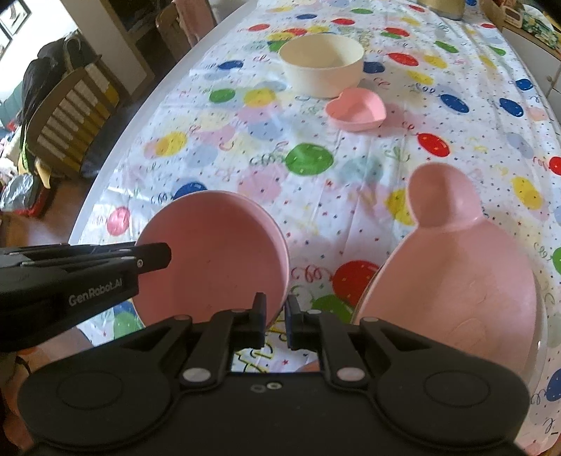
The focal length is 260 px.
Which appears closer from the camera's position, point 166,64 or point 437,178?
point 437,178

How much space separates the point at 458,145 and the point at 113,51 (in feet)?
7.498

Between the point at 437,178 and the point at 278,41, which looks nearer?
the point at 437,178

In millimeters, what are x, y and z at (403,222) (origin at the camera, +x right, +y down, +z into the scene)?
(122, -15, 229)

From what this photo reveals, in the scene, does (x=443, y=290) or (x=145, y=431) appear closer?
(x=145, y=431)

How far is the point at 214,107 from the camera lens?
13.56 inches

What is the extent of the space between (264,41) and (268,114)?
0.767ft

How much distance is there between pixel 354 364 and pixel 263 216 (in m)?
0.118

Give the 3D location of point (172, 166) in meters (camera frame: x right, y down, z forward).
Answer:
(-0.135, -0.095, 0.316)

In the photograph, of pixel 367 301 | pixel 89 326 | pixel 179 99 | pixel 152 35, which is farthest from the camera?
pixel 152 35

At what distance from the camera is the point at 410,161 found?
0.822ft

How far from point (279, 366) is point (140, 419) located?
18.4 cm

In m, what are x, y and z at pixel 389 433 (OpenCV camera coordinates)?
(0.022, 0.038, 0.037)

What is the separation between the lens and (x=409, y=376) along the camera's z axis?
5.1 centimetres

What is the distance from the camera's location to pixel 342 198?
24.9cm

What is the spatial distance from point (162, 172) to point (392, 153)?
0.937ft

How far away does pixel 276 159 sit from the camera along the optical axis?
284 mm

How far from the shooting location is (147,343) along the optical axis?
0.073 meters

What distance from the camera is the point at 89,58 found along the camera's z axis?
1166 mm

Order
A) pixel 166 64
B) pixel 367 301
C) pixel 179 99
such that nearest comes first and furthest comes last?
pixel 367 301, pixel 179 99, pixel 166 64

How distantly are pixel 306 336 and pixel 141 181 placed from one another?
1.045 ft

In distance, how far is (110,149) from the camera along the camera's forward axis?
35.55 inches

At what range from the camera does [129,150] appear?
14.00 inches
